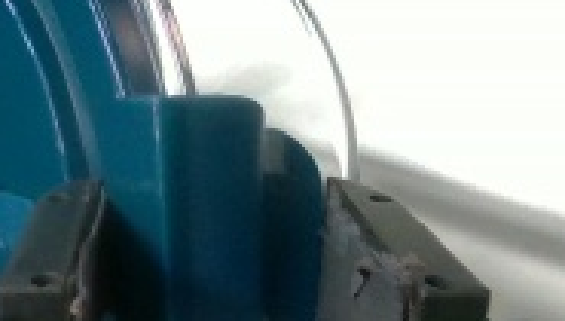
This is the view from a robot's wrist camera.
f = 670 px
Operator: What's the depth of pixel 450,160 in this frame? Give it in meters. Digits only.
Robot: 0.423
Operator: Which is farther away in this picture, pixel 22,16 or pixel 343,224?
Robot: pixel 22,16
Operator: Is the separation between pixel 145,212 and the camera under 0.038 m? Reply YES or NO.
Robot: NO.
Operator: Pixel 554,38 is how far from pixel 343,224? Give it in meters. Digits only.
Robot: 0.403
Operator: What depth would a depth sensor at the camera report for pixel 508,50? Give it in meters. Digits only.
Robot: 0.468
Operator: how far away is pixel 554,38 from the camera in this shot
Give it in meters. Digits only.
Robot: 0.458
